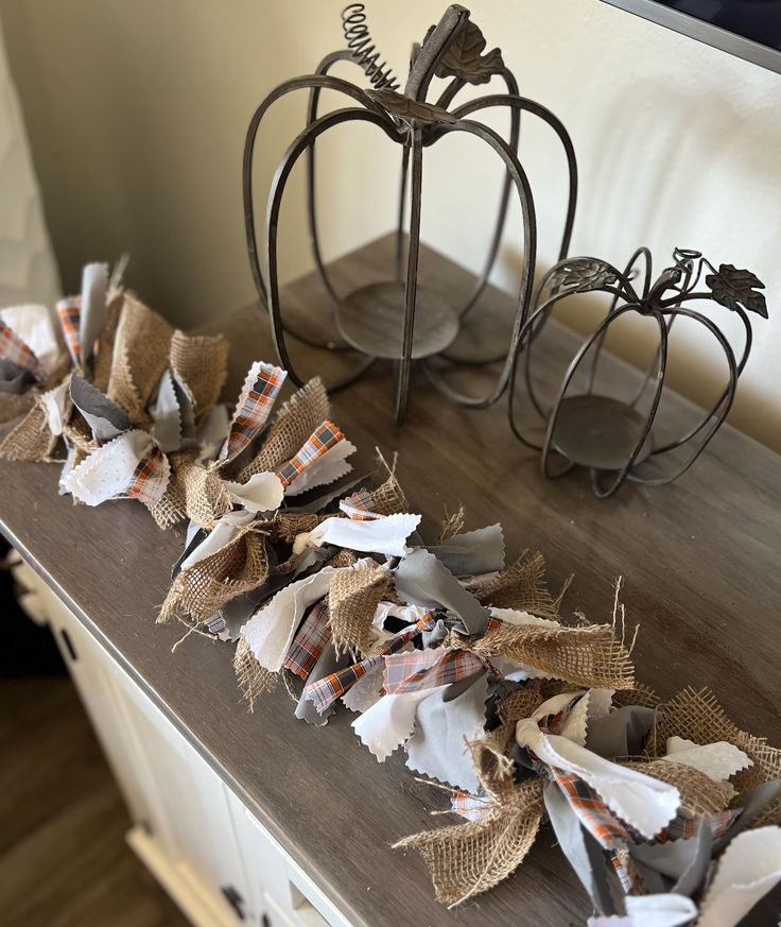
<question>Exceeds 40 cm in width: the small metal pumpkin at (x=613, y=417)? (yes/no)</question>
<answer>No</answer>
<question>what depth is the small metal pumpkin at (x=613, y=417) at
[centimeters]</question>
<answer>Approximately 105.9 cm</answer>
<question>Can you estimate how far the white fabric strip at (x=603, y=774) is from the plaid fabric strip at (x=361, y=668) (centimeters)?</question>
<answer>Approximately 17.3 cm</answer>
